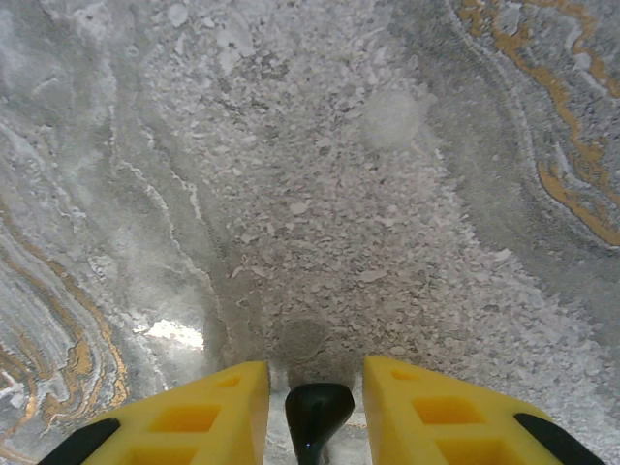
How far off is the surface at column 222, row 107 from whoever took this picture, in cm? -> approx. 7.9 centimeters
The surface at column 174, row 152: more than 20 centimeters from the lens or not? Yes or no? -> no
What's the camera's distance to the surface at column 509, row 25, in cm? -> approx. 7.3 centimeters
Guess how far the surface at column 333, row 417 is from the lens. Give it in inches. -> approx. 3.6 inches
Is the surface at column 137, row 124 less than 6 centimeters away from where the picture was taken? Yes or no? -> no
